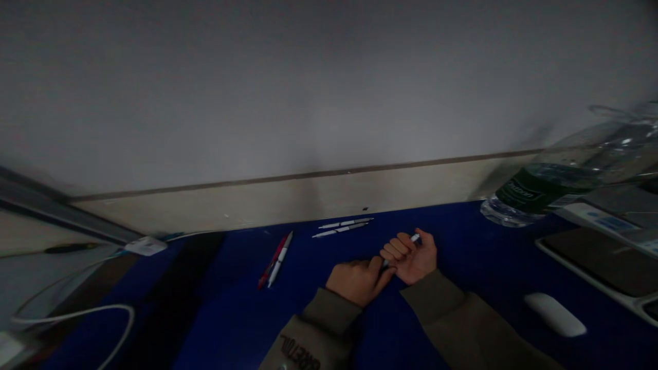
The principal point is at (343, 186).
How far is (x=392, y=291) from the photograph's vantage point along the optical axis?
28.5 centimetres

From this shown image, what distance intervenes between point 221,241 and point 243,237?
0.052 metres

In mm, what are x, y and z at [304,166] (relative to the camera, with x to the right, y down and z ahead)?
(-75, -53, 326)

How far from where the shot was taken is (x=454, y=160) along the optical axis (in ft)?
1.141

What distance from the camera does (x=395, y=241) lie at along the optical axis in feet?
1.057

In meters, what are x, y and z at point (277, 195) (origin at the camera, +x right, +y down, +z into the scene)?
(-0.143, 0.024, 0.366)

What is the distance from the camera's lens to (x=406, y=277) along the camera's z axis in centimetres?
28.6

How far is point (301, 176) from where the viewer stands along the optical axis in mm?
338

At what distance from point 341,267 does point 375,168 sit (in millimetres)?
250

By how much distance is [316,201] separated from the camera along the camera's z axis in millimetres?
401

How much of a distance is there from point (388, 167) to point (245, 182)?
0.291 meters

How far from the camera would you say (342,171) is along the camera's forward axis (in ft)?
1.110

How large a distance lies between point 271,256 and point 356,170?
1.004 ft

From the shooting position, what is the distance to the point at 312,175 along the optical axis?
33.9 centimetres

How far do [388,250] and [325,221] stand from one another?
188 mm

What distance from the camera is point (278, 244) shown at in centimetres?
39.0

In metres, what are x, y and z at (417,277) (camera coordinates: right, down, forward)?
(0.124, 0.200, 0.281)

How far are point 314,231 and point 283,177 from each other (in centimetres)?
19.4
